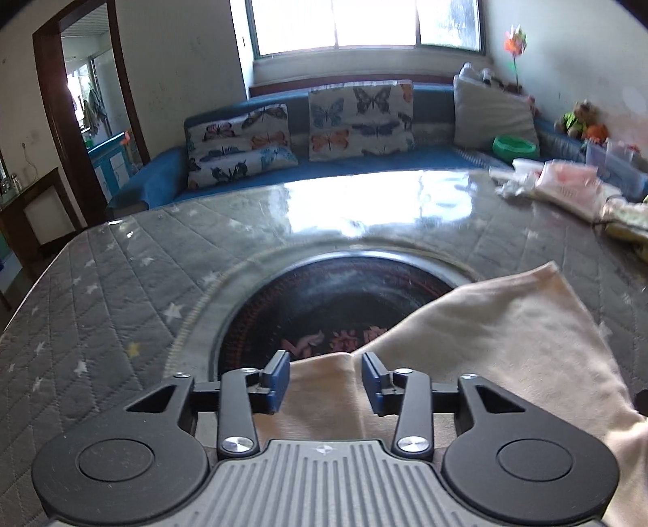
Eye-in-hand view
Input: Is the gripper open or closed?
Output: Open
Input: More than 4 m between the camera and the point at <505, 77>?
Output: No.
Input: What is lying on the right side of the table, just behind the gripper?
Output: A beige cloth
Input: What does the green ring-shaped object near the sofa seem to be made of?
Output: It seems to be made of plastic.
